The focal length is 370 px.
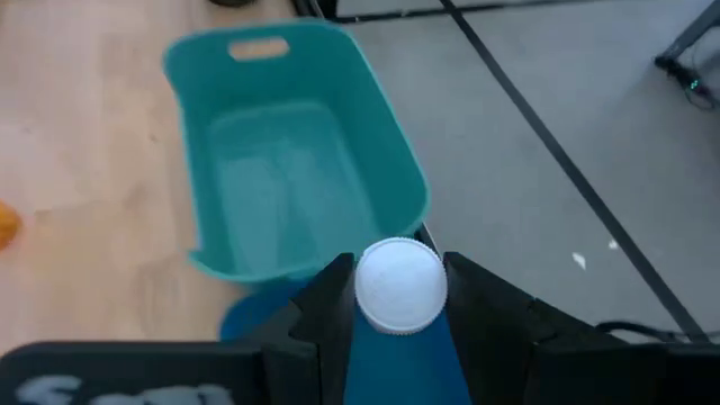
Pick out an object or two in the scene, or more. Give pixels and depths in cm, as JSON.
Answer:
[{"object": "white-capped bottle", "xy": [401, 286], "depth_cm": 9.8}]

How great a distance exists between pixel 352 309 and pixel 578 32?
2524 mm

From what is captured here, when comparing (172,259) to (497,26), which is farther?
(497,26)

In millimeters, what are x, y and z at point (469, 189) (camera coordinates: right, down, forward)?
(411, -57, 1372)

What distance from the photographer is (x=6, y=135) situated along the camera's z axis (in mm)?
296

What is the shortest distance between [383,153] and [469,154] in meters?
1.270

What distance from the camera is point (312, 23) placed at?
29.0cm

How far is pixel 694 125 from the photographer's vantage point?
174.9cm

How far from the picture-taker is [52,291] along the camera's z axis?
0.241 m

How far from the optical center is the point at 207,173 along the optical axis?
28.0 cm

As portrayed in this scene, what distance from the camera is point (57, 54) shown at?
1.135 ft

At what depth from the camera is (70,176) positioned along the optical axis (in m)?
0.285

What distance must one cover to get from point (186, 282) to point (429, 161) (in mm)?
1243

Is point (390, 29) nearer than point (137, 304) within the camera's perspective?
No

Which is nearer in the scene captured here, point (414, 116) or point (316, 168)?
point (316, 168)

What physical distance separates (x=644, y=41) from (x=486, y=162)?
1518 millimetres

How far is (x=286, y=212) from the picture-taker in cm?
29.1

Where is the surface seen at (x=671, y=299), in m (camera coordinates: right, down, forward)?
(1.074, 0.329, 1.243)
